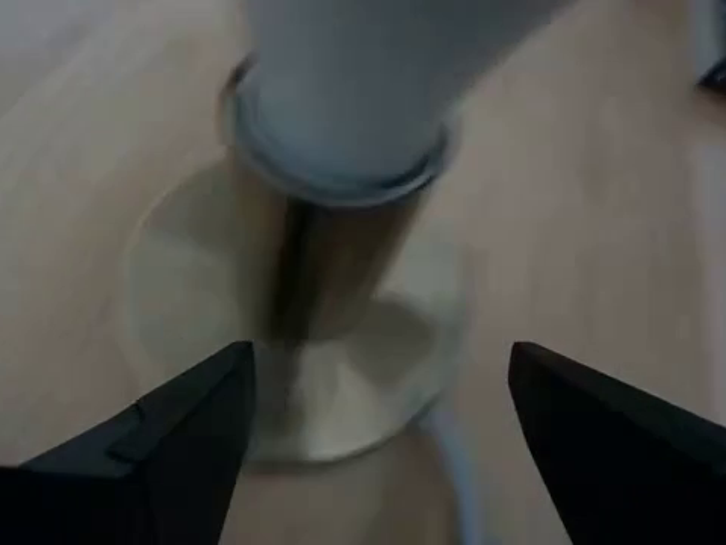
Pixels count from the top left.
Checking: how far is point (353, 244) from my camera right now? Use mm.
84 mm.
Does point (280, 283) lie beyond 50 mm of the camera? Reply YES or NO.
YES.
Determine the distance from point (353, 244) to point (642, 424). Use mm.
50 mm.
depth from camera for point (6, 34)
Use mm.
177 mm.
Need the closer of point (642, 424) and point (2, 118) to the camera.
Point (642, 424).
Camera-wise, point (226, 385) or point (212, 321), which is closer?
Point (226, 385).
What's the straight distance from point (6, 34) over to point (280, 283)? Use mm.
167 mm.
